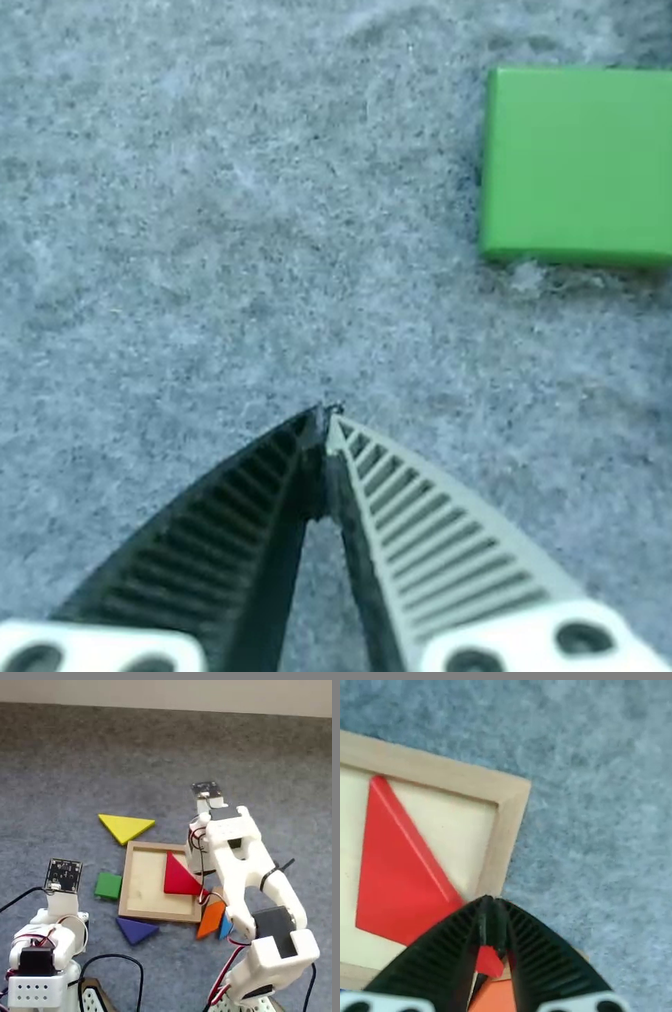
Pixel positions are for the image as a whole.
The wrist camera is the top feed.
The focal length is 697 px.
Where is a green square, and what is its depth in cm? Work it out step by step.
Location: (582, 164)
Edges: (579, 263), (587, 67)
Size in the image = sqrt((587 - 579)^2 + (263 - 67)^2) = 196 px
Physical size ≈ 3.5 cm
Depth = focal length * physical size / size in the image = 697 * 3.5 / 196 = 12.4 cm
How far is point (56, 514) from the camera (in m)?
0.133
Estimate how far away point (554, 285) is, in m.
0.131
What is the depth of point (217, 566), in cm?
9.0
